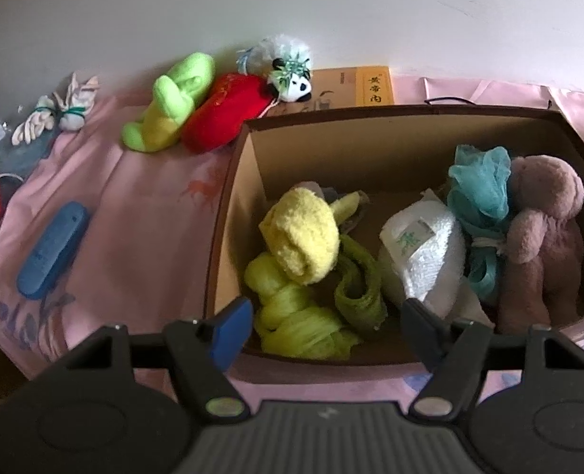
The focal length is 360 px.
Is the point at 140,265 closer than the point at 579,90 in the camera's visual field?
Yes

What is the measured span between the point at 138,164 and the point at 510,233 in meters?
0.48

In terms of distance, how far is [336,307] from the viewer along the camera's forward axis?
0.25m

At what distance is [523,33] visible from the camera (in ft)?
1.35

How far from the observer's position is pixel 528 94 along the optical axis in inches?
18.01

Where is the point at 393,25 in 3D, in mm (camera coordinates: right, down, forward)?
(150, -327, 458)

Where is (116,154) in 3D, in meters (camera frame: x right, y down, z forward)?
(-0.277, -0.124, 0.496)

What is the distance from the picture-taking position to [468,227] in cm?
24.7

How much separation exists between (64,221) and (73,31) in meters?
0.39

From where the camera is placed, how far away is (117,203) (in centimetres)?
44.0

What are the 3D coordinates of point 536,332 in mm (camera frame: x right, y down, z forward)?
(67, 28, 79)

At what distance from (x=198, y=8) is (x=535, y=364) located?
1.984 ft

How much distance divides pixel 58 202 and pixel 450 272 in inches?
21.30

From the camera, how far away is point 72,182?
489 mm

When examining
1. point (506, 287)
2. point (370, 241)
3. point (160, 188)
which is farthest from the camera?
point (160, 188)

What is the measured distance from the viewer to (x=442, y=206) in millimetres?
255

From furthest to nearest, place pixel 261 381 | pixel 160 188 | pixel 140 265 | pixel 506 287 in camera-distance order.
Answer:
pixel 160 188
pixel 140 265
pixel 261 381
pixel 506 287

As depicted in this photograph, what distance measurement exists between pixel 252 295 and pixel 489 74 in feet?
1.73

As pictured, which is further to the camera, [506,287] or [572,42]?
[572,42]

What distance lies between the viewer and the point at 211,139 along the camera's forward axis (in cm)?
45.6

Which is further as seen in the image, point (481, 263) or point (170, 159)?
point (170, 159)

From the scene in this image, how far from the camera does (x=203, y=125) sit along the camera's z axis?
0.45 m

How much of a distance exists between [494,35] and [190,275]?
56.6 centimetres
